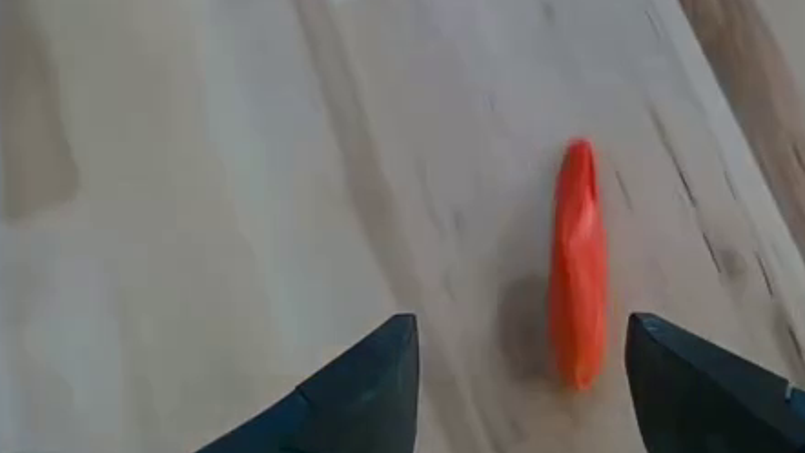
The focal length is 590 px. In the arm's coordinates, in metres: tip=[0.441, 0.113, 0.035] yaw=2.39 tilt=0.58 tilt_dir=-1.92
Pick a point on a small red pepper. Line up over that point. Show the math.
Small red pepper: pixel (576, 264)
Spot straight below the gripper: (555, 336)
Gap right in the picture ≈ 0.005 m
Gap up in the picture ≈ 0.016 m
Picture right, in the arm's axes = (cos(yaw), sin(yaw)) = (cos(2.39), sin(2.39)) = (-0.731, 0.683)
Picture up, in the arm's axes = (-sin(yaw), cos(yaw)) = (-0.683, -0.731)
Move = gap right · picture right + gap up · picture up = 0.005 · (-0.731, 0.683) + 0.016 · (-0.683, -0.731) = (-0.015, -0.008) m
New position = tip + move = (0.441, 0.113) + (-0.015, -0.008) = (0.426, 0.105) m
Length of the move = √((-0.015)² + (-0.008)²) = 0.017 m
Lined up already (within 0.02 m)? 0.017 < 0.02, so yes
